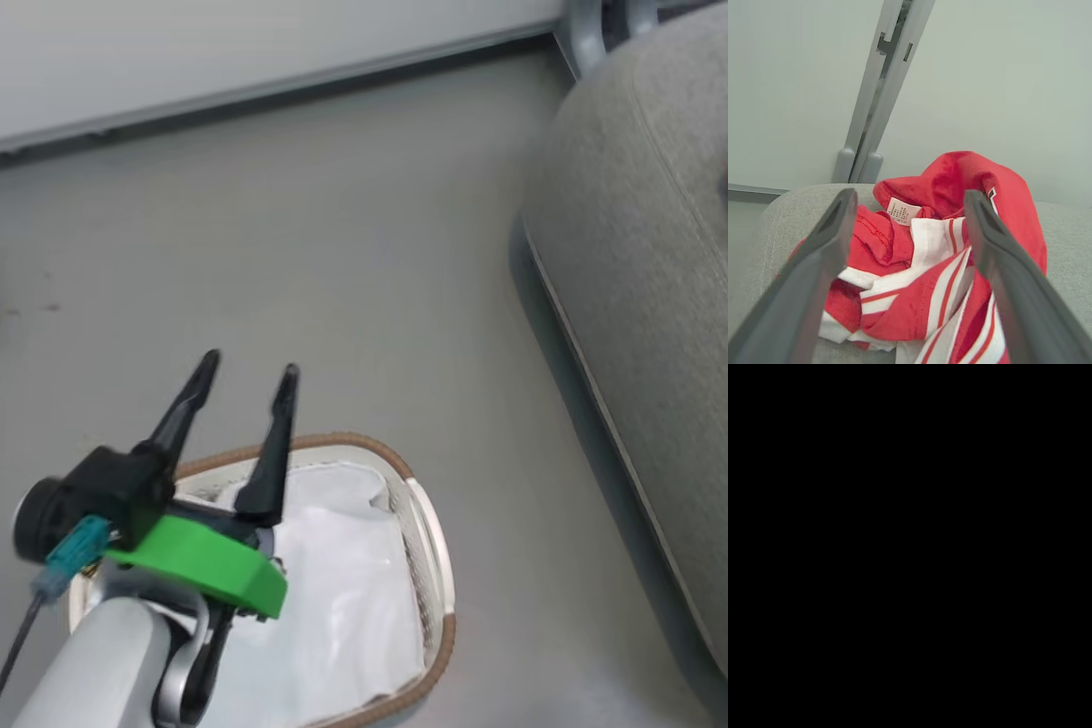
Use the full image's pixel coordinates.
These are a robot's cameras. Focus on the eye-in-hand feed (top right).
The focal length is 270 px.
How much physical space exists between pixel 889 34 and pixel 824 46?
0.121m

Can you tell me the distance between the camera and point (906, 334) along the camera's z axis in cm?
18.7

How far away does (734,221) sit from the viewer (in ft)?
2.080

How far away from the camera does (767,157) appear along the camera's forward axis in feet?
1.956

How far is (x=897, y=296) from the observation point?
0.633ft

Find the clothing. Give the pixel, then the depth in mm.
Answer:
(923, 253), 215 mm

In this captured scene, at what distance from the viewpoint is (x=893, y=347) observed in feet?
0.729

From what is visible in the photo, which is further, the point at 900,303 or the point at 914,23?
the point at 914,23

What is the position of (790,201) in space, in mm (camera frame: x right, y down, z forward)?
(-155, 26, 345)

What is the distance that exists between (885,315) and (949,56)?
0.501m

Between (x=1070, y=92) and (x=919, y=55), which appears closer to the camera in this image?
(x=919, y=55)

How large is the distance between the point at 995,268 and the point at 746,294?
279mm

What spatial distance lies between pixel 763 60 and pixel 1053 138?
0.725m

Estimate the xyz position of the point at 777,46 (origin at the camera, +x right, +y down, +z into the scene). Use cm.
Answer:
(-23.2, -23.9, 45.3)

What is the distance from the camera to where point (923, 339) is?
0.620 feet

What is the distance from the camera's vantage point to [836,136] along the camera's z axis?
23.74 inches

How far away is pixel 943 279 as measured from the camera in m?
0.195

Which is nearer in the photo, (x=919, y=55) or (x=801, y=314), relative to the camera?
(x=801, y=314)
